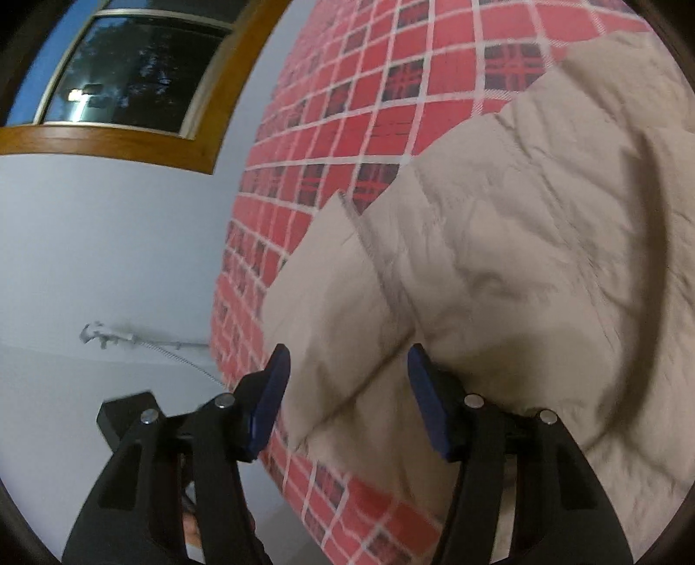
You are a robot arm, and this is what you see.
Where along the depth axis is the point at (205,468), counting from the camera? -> 4.8 centimeters
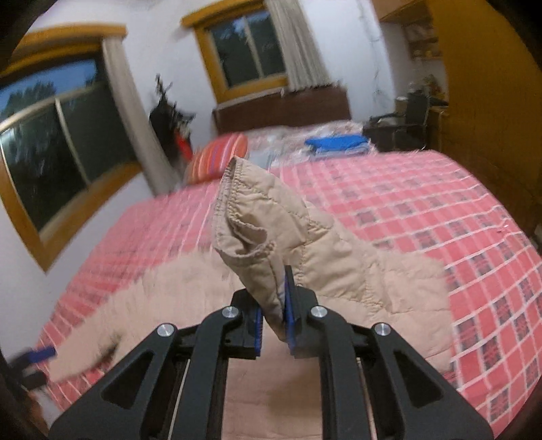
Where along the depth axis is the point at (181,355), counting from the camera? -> 6.2 centimeters
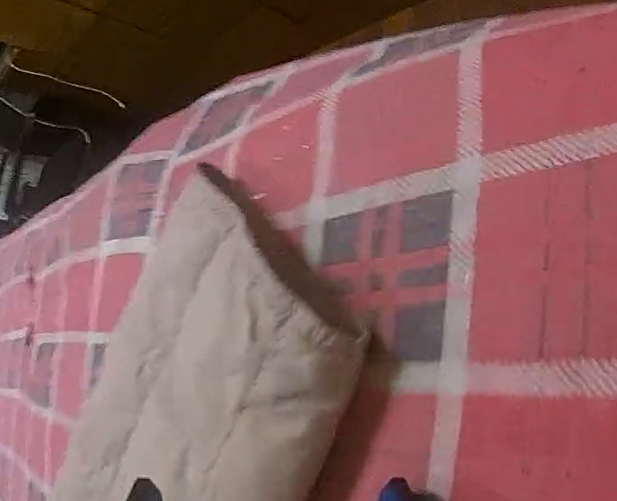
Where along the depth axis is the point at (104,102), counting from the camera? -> 221.7 centimeters
